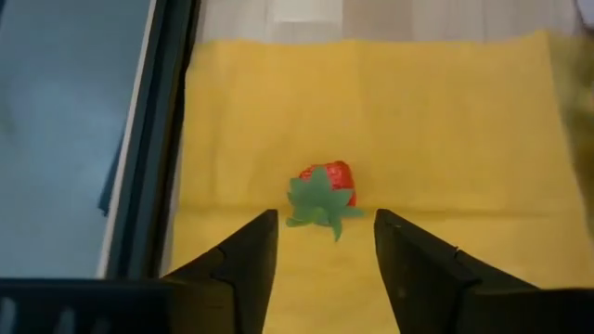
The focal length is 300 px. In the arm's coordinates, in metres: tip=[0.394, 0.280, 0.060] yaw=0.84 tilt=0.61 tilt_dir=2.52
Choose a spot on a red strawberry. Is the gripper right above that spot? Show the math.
Red strawberry: at (327, 193)
Going straight down, the gripper lands at: (326, 233)
Gap right in the image ≈ 0.001 m
Gap up in the image ≈ 0.018 m
Image right, in the arm's axes = (cos(yaw), sin(yaw)) = (cos(0.84), sin(0.84)) = (0.667, 0.745)
Image up, in the arm's axes = (-sin(yaw), cos(yaw)) = (-0.745, 0.667)
Move = gap right × image right + gap up × image up = 0.001 × (0.667, 0.745) + 0.018 × (-0.745, 0.667) = (-0.013, 0.013) m
New position = tip + move = (0.394, 0.280) + (-0.013, 0.013) = (0.381, 0.293) m
Length of the move = √((-0.013)² + 0.013²) = 0.018 m
Lined up (within 0.02 m)? 0.018 < 0.02, so yes
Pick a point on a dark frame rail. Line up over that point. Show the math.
Dark frame rail: at (153, 139)
Going straight down, the gripper lands at: (326, 233)
Gap right in the image ≈ -0.100 m
Gap up in the image ≈ 0.054 m
Image right, in the arm's axes = (cos(yaw), sin(yaw)) = (cos(0.84), sin(0.84)) = (0.667, 0.745)
Image up, in the arm's axes = (-sin(yaw), cos(yaw)) = (-0.745, 0.667)
Move = gap right × image right + gap up × image up = -0.100 × (0.667, 0.745) + 0.054 × (-0.745, 0.667) = (-0.107, -0.038) m
New position = tip + move = (0.394, 0.280) + (-0.107, -0.038) = (0.287, 0.242) m
Length of the move = √((-0.107)² + (-0.038)²) = 0.114 m
Lined up before moving (within 0.02 m)? 0.114 ≥ 0.02, so no
